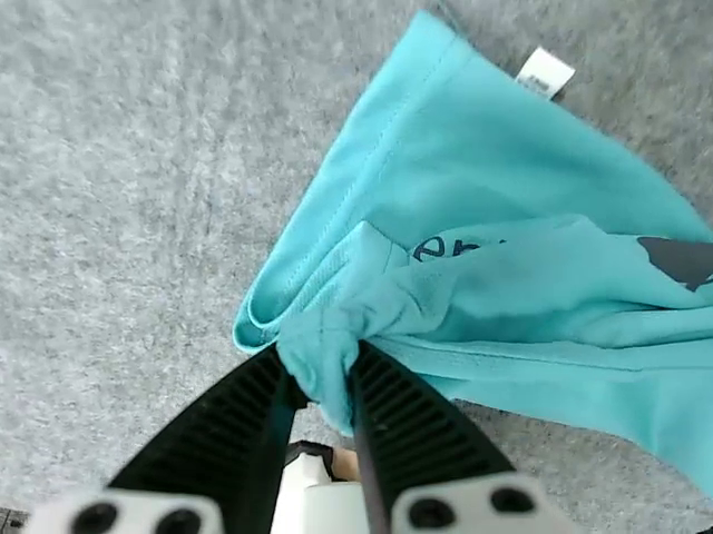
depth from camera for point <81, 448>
~23.9 cm
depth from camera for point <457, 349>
~15.6 cm
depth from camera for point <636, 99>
~16.0 cm
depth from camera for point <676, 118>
~16.2 cm
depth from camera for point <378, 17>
~14.9 cm
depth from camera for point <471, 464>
~8.3 cm
